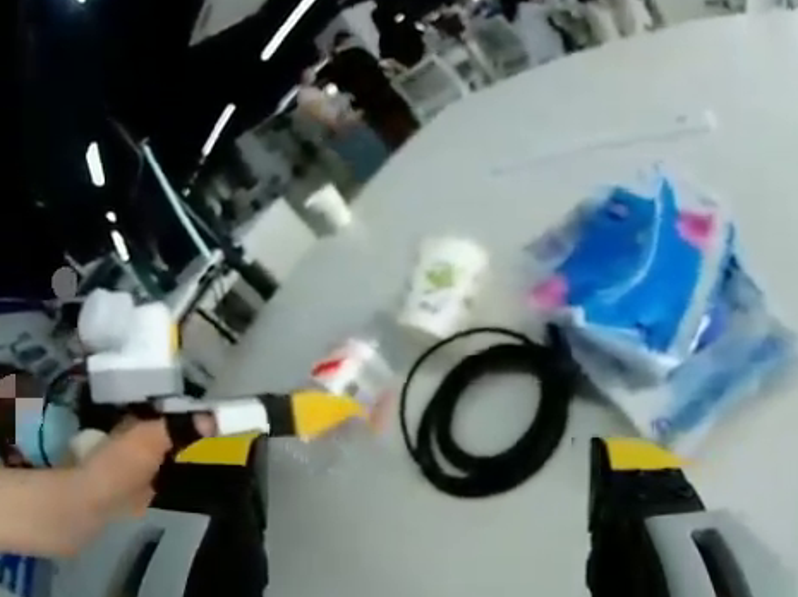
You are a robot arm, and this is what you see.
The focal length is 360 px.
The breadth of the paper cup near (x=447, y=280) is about 5 centimeters.
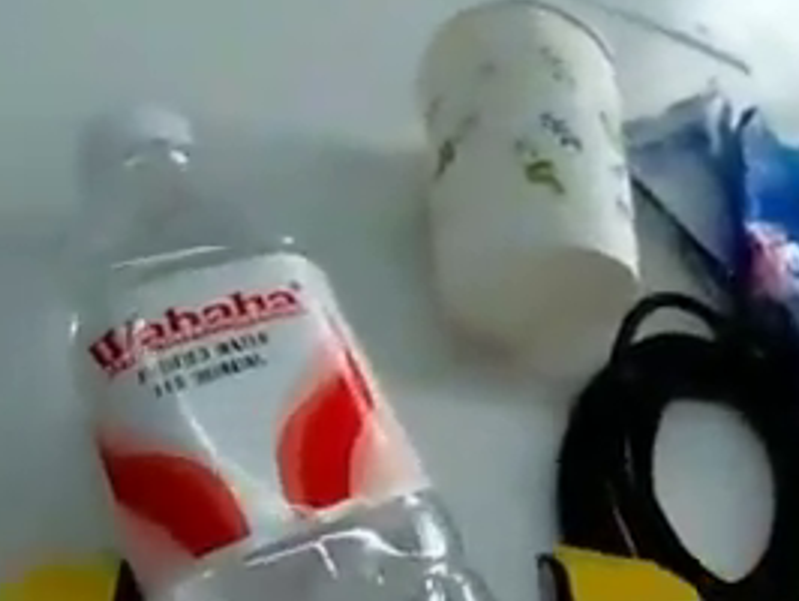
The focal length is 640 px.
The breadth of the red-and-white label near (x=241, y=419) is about 5 centimeters.
